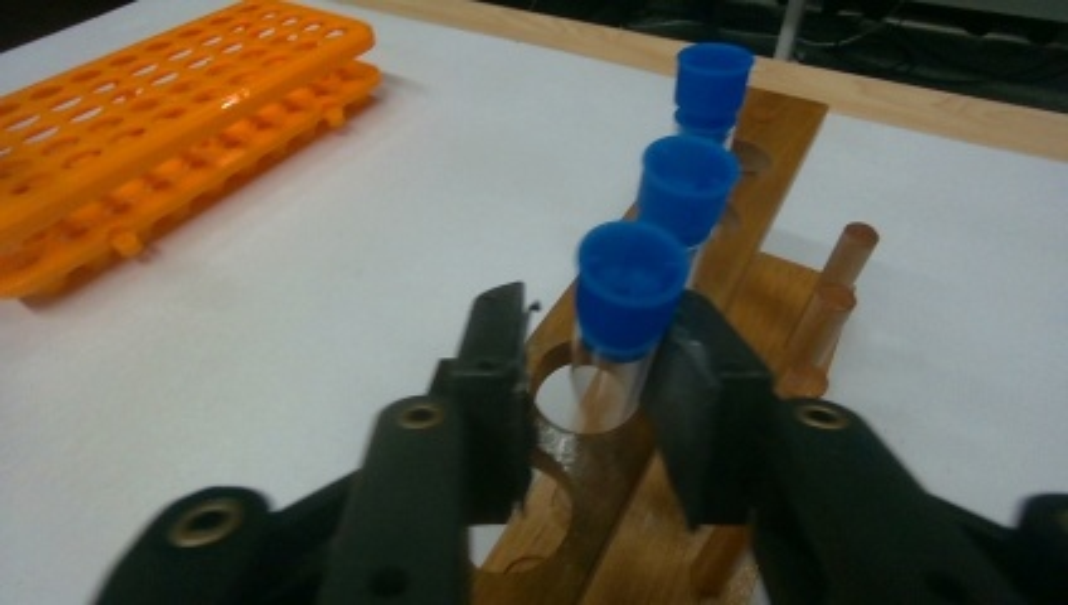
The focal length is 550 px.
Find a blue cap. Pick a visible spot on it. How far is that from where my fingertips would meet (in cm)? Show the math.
Where the fingertips would meet: pixel (576, 333), depth ≈ 11.2 cm
Blue cap: pixel (633, 258), depth ≈ 7.3 cm
Forward = object depth − fingertip depth = 7.3 − 11.2 = -3.9 cm
Right of the fingertips ≈ 0.5 cm
Down from the fingertips ≈ -1.2 cm
Distance = √(forward² + right² + down²) = √((-3.9)² + 0.5² + (-1.2)²) = 4.1 cm
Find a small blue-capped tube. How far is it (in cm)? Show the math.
Position in the image: (714, 64)
Opposite edges: (677, 84), (743, 99)
Span in the image = √((743 − 677)² + (99 − 84)²) = 68 px
Real span ≈ 1.4 cm
Distance = focal length × real span / span in the image = 550 × 1.4 / 68 = 11.3 cm
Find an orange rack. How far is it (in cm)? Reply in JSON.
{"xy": [139, 132], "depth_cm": 27.5}
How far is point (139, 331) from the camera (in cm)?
24.6
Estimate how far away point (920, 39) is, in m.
1.65
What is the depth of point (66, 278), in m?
0.27
